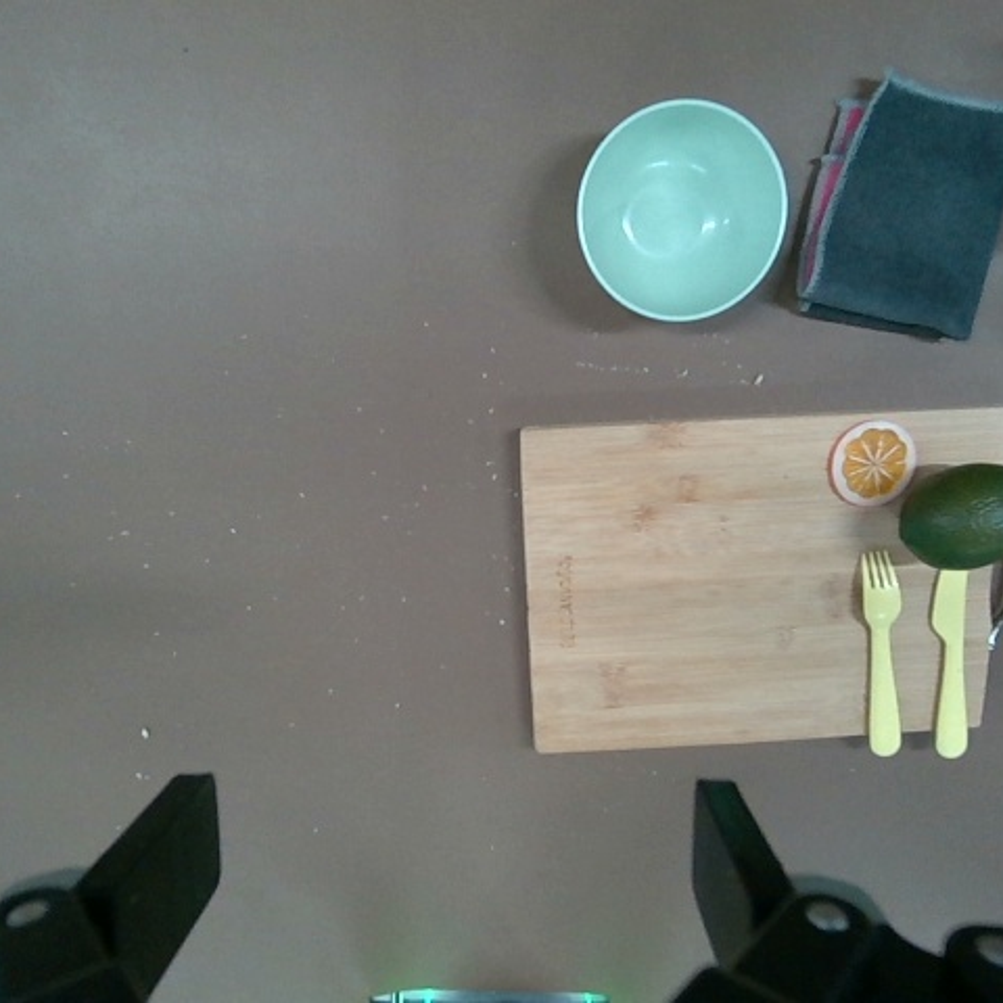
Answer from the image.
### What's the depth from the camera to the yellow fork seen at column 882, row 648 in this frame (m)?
0.566

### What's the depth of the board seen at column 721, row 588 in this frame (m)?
0.559

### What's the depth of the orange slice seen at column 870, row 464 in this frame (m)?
0.534

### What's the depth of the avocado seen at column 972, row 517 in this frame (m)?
0.487

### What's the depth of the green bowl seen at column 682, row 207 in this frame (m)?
0.497

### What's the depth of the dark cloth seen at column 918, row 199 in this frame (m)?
0.494

